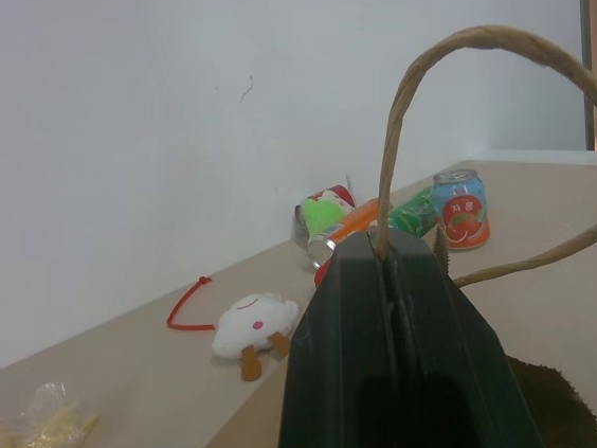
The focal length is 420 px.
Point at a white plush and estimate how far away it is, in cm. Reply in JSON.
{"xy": [259, 316], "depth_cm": 41.3}
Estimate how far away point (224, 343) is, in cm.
40.8
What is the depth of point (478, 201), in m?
0.513
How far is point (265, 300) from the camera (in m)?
0.432
